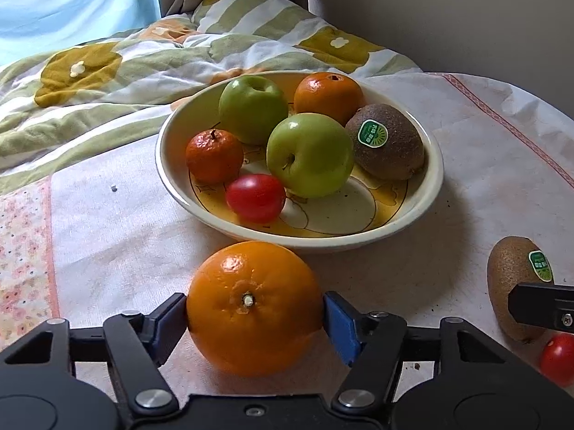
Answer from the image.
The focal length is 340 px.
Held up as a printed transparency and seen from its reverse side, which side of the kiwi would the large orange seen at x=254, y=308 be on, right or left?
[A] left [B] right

[B]

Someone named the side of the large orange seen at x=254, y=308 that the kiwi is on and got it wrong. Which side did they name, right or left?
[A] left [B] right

[A]

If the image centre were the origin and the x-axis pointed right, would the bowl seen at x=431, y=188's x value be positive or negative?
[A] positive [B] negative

[A]

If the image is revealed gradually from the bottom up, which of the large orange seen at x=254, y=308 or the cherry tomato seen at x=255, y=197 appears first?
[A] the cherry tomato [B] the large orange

[B]

